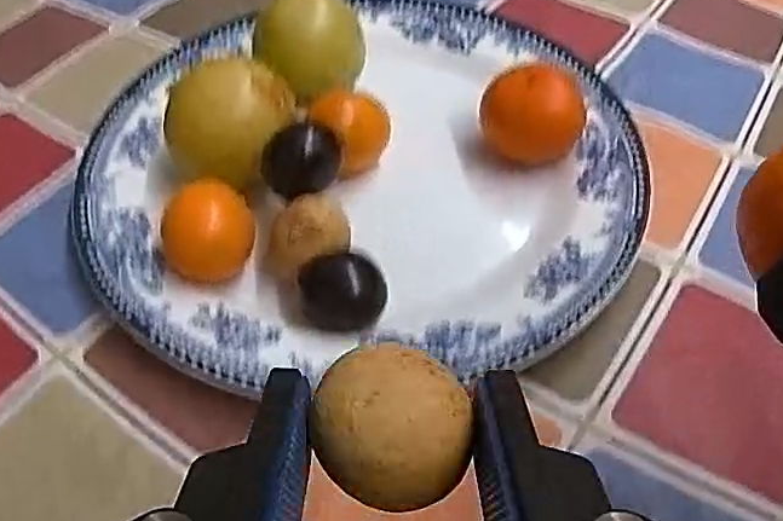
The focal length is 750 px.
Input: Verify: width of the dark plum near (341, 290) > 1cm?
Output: Yes
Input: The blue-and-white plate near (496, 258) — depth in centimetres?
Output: 25.1
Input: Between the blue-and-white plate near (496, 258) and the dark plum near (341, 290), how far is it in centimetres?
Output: 6.0
